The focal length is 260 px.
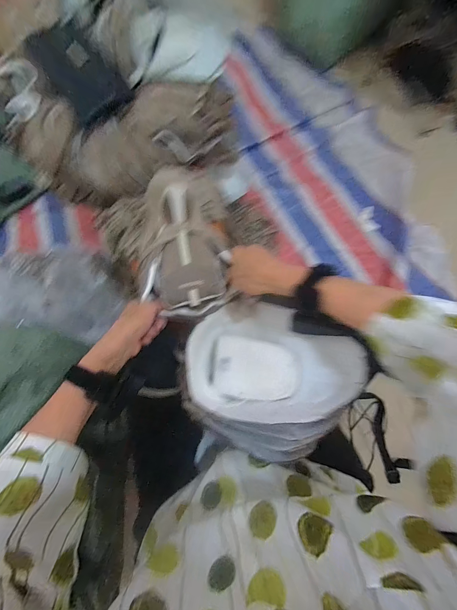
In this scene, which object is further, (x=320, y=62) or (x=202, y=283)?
(x=320, y=62)

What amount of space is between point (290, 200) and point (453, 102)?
2.351 ft

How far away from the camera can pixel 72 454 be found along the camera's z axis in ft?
0.908

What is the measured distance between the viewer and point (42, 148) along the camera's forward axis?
0.505 metres

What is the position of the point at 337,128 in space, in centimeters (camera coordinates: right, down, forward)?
(42.6, -68.9, 99.9)

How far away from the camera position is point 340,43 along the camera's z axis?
3.401ft

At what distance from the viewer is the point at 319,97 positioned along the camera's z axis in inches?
41.62

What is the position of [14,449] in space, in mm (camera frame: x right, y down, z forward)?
(-208, 140, 249)

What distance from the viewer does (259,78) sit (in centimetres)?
107.8

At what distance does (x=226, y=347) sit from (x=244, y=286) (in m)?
0.117

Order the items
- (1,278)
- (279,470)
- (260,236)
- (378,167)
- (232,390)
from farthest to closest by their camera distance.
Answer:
(378,167)
(260,236)
(1,278)
(232,390)
(279,470)

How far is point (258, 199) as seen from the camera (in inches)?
36.82

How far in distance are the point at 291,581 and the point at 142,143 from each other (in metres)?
0.659

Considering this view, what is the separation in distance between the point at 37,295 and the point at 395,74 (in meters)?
1.456

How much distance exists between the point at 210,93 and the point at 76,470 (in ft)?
2.163

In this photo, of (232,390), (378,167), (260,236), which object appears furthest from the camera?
(378,167)

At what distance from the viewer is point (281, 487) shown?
0.311 m

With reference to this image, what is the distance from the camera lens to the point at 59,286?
69.7 cm

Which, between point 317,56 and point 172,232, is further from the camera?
point 317,56

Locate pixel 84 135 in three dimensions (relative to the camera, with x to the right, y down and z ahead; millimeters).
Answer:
(-287, -337, 511)

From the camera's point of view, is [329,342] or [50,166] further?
[50,166]

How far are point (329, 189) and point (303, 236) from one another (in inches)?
8.76

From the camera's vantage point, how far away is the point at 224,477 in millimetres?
335
